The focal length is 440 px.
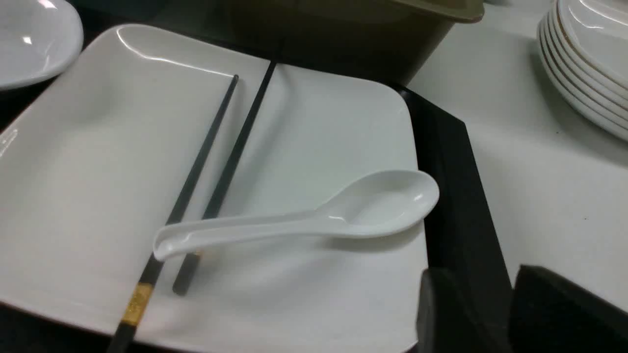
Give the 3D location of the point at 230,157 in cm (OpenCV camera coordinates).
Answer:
(-5.9, -1.8, 28.6)

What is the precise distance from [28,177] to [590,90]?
17.98 inches

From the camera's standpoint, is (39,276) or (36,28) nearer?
(39,276)

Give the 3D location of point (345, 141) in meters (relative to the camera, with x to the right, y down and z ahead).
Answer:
(0.016, -0.031, 0.327)

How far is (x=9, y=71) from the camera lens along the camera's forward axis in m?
0.289

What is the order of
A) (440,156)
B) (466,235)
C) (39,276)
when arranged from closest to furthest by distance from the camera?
(39,276) < (466,235) < (440,156)

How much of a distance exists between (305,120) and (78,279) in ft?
0.611

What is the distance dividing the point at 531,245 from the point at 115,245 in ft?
0.856

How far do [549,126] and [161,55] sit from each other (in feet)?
1.183

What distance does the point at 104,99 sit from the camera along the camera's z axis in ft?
0.958

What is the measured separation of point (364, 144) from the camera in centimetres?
32.9

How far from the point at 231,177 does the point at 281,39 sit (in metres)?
0.158

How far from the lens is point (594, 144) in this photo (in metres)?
0.435

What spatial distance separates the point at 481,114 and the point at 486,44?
0.556 feet

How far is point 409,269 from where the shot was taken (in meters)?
0.256

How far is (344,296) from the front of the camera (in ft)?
0.765

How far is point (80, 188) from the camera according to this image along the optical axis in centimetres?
24.0

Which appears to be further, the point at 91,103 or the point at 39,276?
the point at 91,103

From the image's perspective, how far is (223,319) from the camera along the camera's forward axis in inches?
8.18

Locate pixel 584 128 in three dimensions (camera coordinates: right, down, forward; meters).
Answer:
(0.264, -0.057, 0.453)

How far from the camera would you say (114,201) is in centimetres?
24.0

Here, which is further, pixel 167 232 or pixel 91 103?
pixel 91 103

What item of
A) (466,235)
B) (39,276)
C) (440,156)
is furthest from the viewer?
(440,156)
